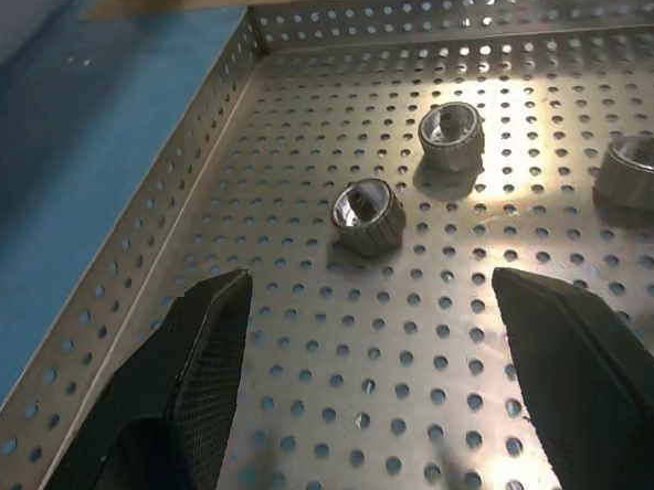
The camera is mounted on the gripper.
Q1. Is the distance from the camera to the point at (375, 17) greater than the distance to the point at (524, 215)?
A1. yes

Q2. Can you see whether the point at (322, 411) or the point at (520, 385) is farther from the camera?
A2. When the point at (322, 411) and the point at (520, 385) are compared by camera distance, the farther is the point at (322, 411).

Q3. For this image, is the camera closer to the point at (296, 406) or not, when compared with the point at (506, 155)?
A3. yes

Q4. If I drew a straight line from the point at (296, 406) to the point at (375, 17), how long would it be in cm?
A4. The distance separating the point at (296, 406) and the point at (375, 17) is roughly 30.1 cm.

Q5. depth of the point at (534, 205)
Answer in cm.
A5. Measured from the camera, the point at (534, 205) is 22.3 cm away.

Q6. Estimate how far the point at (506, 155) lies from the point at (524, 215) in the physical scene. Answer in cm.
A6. The Euclidean distance from the point at (524, 215) to the point at (506, 155) measures 4.9 cm.

